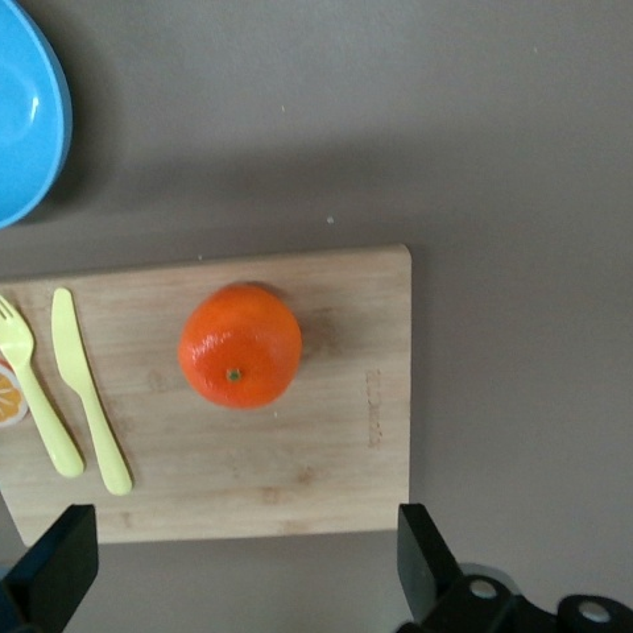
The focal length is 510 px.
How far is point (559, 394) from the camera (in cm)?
37.6
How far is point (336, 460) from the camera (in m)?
0.390
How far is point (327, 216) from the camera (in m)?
0.326
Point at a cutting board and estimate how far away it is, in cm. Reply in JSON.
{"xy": [313, 462], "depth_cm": 39.2}
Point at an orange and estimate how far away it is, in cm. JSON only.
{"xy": [240, 348], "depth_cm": 29.2}
